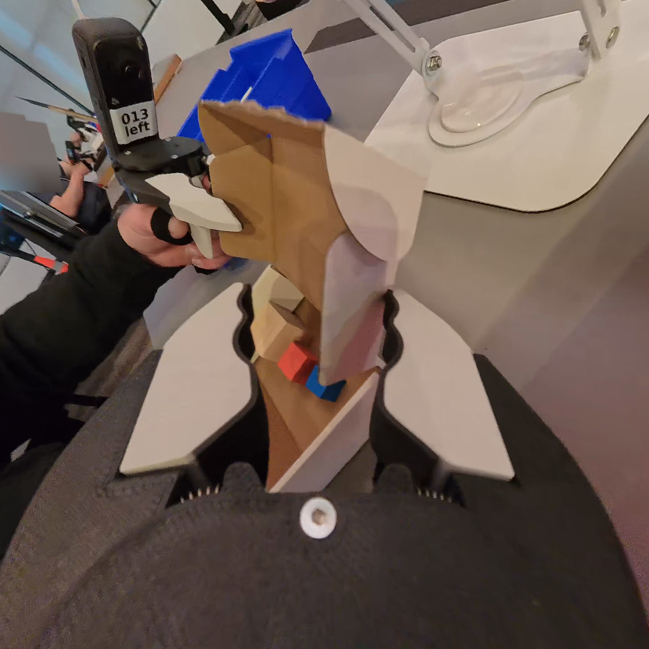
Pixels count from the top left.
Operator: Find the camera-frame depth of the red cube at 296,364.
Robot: I'd estimate 9.8 in.
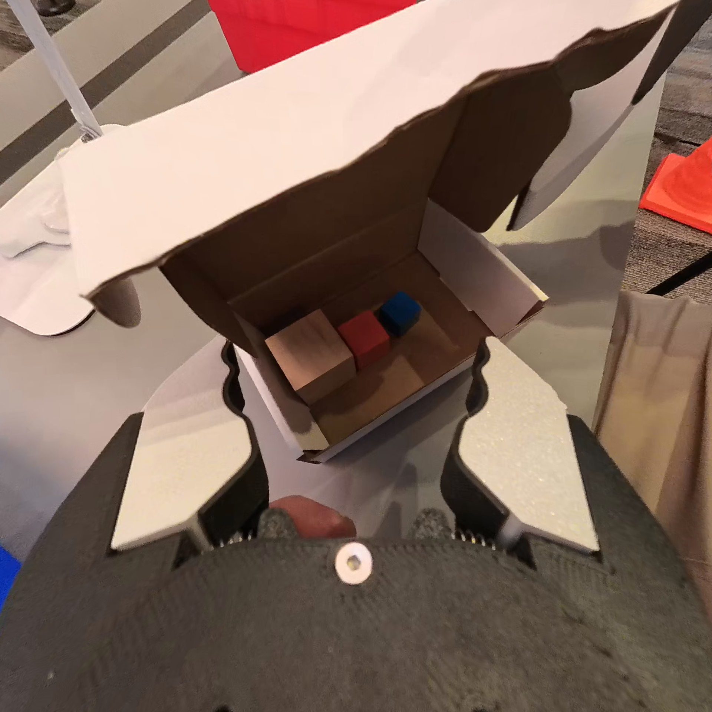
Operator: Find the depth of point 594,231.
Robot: I'd estimate 9.5 in.
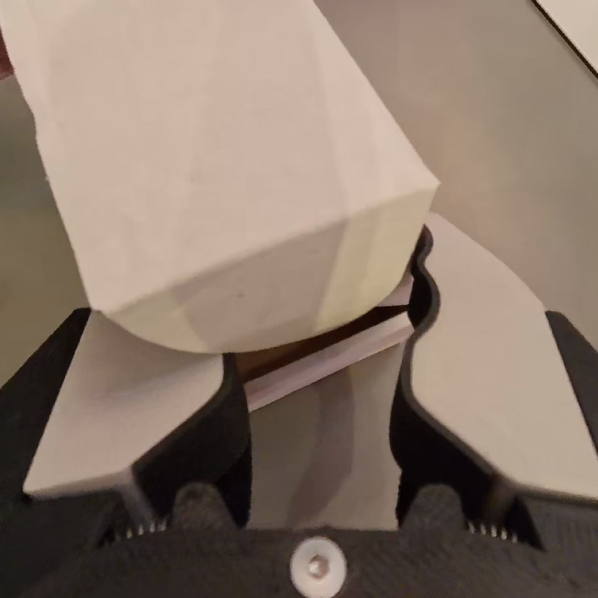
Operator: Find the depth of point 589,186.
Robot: I'd estimate 9.2 in.
